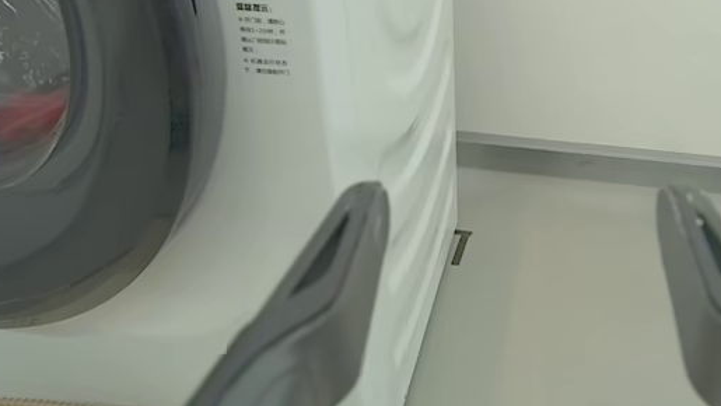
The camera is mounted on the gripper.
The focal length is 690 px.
Question: Give the 3D distance separating the point at 307,16 and the point at 17,214. Tell me briefly.
Answer: Close to 253mm.

Question: Given the point at 268,73 and the point at 38,391, return the one farther from the camera. Tell me briefly.
Answer: I think the point at 38,391.

Question: Compute the depth of the point at 307,16 in camera coordinates. Tell me briefly.
Answer: The depth is 397mm.

